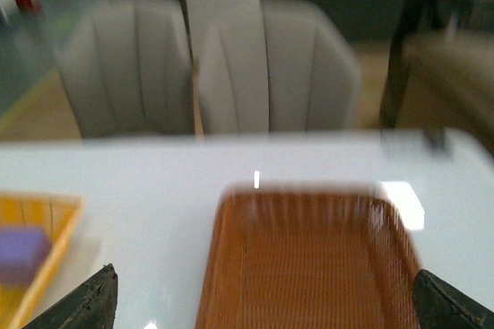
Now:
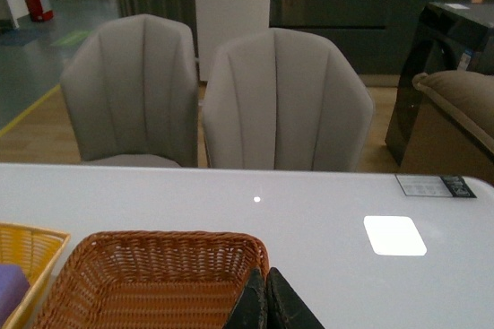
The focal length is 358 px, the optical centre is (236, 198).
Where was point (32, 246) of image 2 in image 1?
[51, 213]
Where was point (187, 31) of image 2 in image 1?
[178, 13]
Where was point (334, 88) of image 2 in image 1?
[323, 57]
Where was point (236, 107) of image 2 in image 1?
[229, 80]
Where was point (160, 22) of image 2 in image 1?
[151, 1]
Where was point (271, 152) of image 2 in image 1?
[265, 123]
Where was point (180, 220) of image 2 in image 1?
[182, 186]
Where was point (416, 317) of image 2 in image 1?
hidden
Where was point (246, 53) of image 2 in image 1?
[235, 27]
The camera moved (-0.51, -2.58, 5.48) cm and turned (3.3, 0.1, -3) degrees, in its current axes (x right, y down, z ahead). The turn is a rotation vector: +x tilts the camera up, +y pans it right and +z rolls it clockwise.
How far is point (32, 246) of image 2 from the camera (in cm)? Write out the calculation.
Match in image 1: (51, 213)
Lens distortion: small
Without the rotation = (51, 213) rotated by (-3.3, -0.1, 3) degrees = (49, 224)
Disparity in y = 224 - 246 = -22 px
Pixels from centre = 224 - 198 = 26 px
Depth = (focal length * move down - pixels from centre * move ahead) / disparity = (358 * (-2.58) - 26 * 5.48) / (-22) = (-923.64 - 142.48) / (-22) = -1066.12 / (-22) = 48.5 cm
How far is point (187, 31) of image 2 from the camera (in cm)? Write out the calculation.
Match in image 1: (178, 13)
Lens distortion: small
Without the rotation = (178, 13) rotated by (-3.3, -0.1, 3) degrees = (188, 36)
Disparity in y = 36 - 31 = 5 px, too small to triangulate
Depth ~ 105.0 cm
